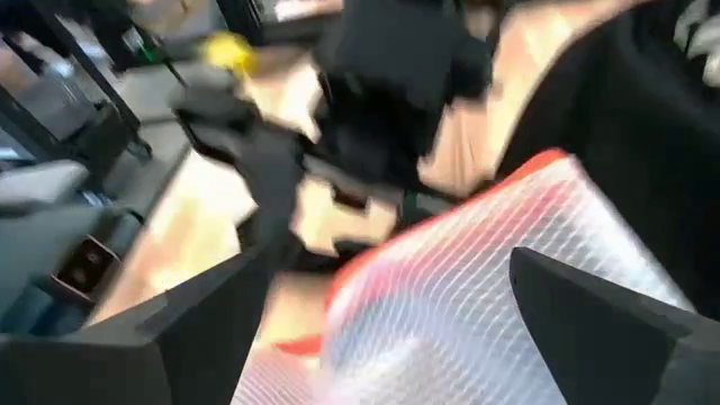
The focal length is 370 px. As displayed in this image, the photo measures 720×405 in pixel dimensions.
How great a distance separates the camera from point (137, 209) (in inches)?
15.53

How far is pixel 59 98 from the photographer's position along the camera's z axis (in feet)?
5.118

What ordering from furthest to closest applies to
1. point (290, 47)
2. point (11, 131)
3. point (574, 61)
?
point (11, 131) > point (290, 47) > point (574, 61)

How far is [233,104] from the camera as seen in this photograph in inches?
6.85

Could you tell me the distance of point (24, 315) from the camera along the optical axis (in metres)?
0.292

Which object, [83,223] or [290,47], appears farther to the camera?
[290,47]

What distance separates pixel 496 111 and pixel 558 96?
4.31 inches

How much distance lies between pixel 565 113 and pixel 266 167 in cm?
20.7

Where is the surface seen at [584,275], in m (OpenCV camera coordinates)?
(0.053, 0.017, 0.085)

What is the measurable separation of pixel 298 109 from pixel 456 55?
33.8 centimetres

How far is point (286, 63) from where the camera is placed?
1.842 feet

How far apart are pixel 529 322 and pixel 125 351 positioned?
91 millimetres

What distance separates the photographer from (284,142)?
0.538 ft

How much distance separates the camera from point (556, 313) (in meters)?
0.085

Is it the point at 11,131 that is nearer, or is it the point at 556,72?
the point at 556,72

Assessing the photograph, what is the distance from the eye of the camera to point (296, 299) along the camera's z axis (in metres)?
0.271

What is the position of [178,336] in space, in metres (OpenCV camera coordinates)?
(-0.030, 0.022, 0.060)
